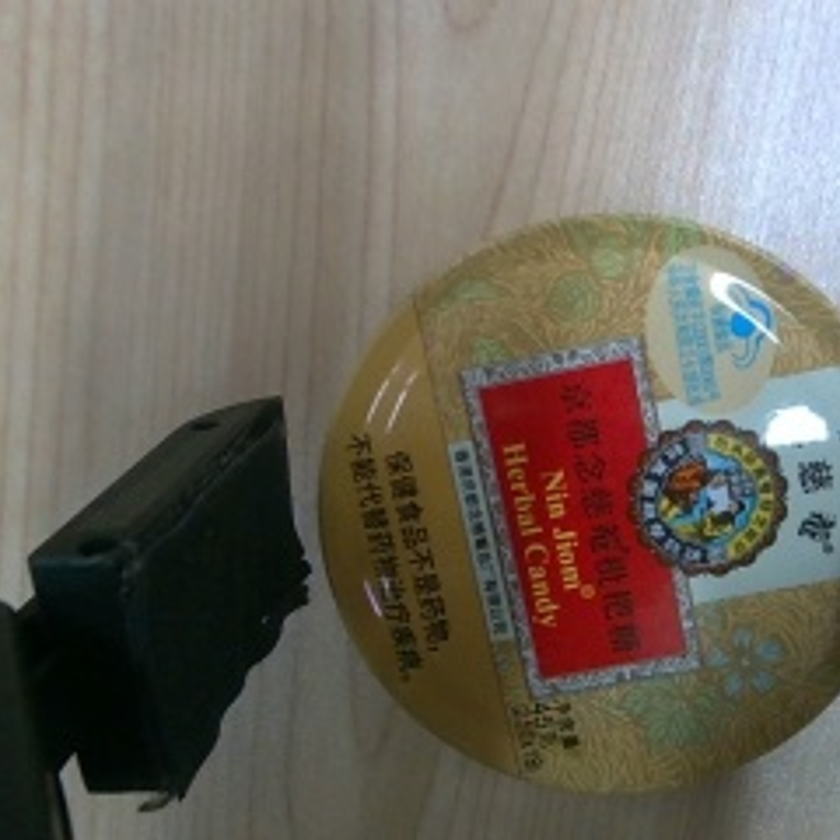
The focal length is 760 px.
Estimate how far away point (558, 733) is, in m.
0.09
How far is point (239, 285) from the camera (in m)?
0.11
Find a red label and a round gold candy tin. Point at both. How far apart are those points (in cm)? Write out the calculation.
Red label: pixel (565, 432), depth ≈ 8.8 cm
Round gold candy tin: pixel (617, 460), depth ≈ 8.8 cm
Offset in the image plane ≈ 0.7 cm
Depth offset = 8.8 − 8.8 = 0.0 cm
Total distance = √(offset in the image plane² + depth offset²) = √(0.7² + 0.0²) = 0.7 cm
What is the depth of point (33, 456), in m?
0.12
